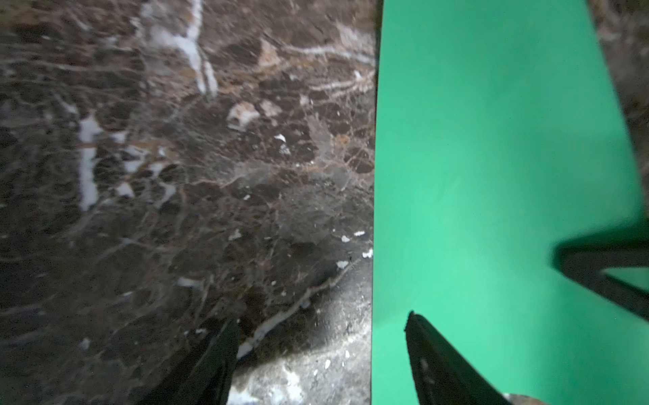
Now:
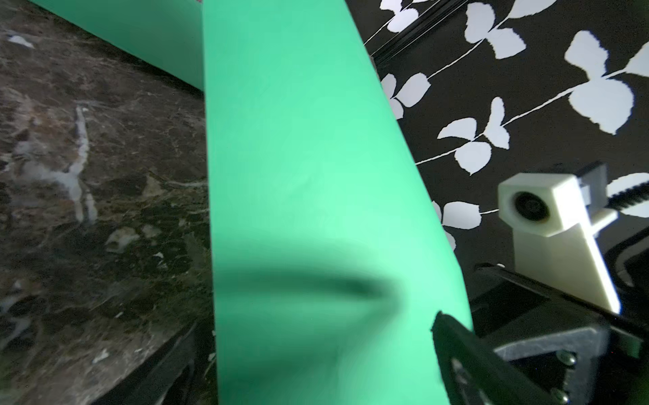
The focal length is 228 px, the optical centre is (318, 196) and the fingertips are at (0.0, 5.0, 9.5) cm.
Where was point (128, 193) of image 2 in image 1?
[244, 62]
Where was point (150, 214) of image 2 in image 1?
[268, 88]
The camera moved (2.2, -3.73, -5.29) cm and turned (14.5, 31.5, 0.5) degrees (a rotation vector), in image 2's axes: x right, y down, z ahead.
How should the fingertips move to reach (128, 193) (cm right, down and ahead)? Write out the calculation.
In image 1: (244, 62)
Lens distortion: small
Corrected for the turn = (244, 62) rotated by (-14.5, -31.5, -0.5) degrees = (77, 96)
Parallax in y = 96 − 193 = -97 px
Pixels from centre = 96 − 196 = -100 px
Depth = (focal length × move down − pixels from centre × move ahead) ÷ parallax = (228 × (-3.73) − (-100) × (-5.29)) ÷ (-97) = (-850.44 − 529) ÷ (-97) = -1379.44 ÷ (-97) = 14.2 cm
Right of the camera = (x − centre x) × depth ÷ focal length = (128 − 318) × 14.2 ÷ 228 = -11.8 cm
Down from the camera = (y − centre y) × depth ÷ focal length = (193 − 196) × 14.2 ÷ 228 = -0.2 cm
Offset = (right, down, depth) − fingertips = (-11.8, -0.2, 14.2) − (0.0, 5.0, 9.5) = (-11.8, -5.2, 4.7) cm
Would closing now pinch that exact spot? no
